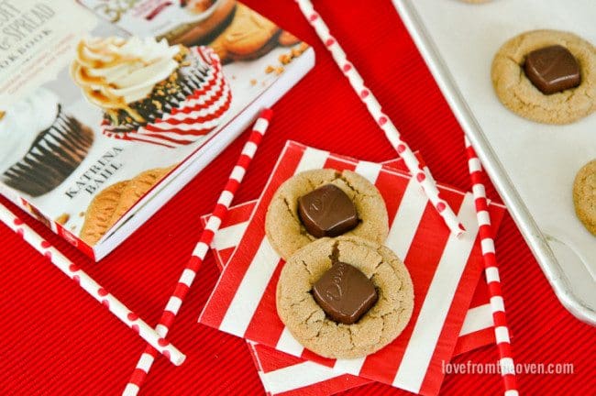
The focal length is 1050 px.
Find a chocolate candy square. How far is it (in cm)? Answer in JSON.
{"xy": [345, 293], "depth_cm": 51.9}
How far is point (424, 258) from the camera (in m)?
0.56
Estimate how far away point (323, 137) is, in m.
0.60
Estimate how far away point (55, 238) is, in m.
0.57
